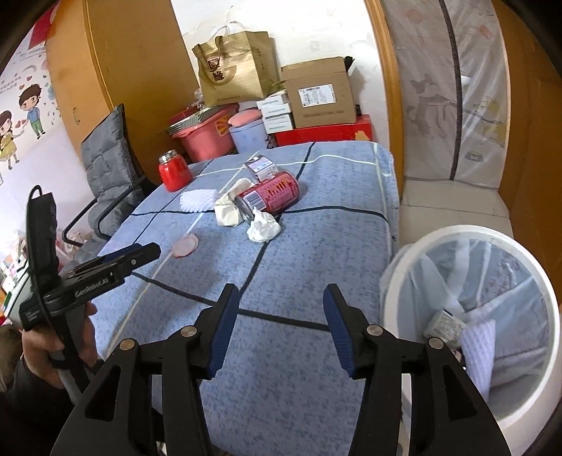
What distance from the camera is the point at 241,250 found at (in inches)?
10.94

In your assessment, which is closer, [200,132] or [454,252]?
[454,252]

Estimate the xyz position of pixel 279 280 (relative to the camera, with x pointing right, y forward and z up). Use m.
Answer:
(0.000, 0.226, -0.047)

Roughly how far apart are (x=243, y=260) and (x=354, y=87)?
34.73 inches

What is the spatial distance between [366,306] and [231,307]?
131 mm

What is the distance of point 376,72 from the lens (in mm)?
629

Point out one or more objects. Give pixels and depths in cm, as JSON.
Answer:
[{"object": "blue-clothed counter", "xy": [316, 252], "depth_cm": 24.0}]

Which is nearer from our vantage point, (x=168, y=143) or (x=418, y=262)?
(x=418, y=262)

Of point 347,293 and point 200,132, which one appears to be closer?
point 347,293

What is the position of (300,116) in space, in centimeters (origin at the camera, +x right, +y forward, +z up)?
(8.3, 75.0, 46.5)

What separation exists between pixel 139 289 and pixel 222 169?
366 mm

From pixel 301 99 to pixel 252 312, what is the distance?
30.61 inches

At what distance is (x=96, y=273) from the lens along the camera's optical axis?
12.5cm

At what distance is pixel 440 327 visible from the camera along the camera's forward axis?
21.2 cm

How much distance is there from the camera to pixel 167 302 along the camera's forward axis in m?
0.239

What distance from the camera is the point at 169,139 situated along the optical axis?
2.809 feet

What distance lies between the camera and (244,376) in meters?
0.152

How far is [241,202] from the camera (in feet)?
0.932
